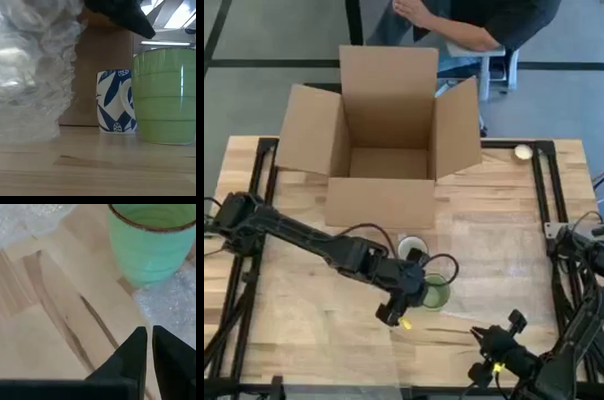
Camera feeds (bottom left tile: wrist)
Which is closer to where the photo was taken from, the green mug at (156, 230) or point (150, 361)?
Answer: green mug at (156, 230)
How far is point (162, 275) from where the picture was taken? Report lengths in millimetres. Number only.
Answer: 200
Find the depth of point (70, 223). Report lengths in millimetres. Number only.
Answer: 301
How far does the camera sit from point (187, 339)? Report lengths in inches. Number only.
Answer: 8
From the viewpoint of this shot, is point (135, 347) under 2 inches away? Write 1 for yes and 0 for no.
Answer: 0
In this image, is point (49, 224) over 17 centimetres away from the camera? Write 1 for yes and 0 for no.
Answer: 1
